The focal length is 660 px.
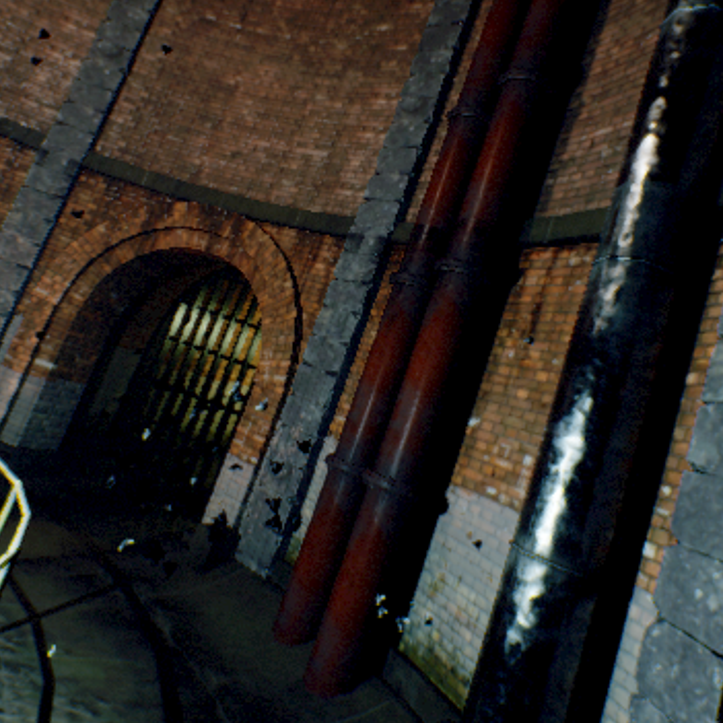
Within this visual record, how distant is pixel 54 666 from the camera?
539 centimetres

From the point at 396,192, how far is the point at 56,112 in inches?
236

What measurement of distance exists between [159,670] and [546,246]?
16.7 feet

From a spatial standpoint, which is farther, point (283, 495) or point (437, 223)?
point (283, 495)

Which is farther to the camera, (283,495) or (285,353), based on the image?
(285,353)

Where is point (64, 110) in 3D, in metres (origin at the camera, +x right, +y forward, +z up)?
(-4.72, 9.99, 4.03)

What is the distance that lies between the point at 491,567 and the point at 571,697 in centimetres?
154

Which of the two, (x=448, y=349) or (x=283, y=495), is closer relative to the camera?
(x=448, y=349)

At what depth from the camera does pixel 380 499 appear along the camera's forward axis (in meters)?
6.20

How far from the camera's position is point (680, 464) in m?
4.18

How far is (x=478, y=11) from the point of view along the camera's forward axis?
27.8 feet

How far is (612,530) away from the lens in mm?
4255

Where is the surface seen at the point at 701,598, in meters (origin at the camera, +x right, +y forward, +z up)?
(1.65, 3.41, -1.12)

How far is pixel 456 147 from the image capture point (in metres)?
7.14

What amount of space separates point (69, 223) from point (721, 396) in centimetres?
951

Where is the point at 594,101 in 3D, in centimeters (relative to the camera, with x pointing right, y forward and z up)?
(239, 645, 268)

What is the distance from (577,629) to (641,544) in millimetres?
654

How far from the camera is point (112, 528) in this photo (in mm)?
9977

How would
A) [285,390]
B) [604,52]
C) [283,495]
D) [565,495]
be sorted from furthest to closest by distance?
[285,390] > [283,495] > [604,52] > [565,495]

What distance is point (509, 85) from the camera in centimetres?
651

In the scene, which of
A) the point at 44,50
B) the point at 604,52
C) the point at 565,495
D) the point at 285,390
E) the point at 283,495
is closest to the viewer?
the point at 565,495

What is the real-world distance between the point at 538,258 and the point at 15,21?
930 centimetres

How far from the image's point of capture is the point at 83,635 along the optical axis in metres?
6.04
